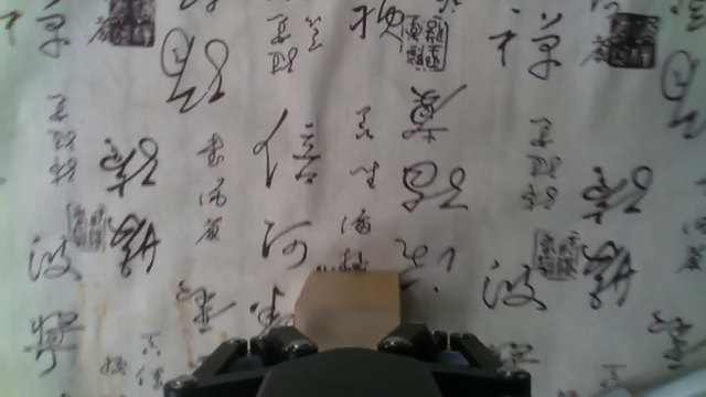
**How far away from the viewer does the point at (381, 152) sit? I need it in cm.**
30.1 centimeters

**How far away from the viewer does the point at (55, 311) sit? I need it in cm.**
31.7 centimeters

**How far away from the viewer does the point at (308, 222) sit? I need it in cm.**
30.8 centimeters

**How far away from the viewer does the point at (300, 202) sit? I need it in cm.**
30.6 centimeters

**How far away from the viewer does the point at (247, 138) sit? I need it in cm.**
29.9 centimeters

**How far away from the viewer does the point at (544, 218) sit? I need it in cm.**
30.9 centimeters

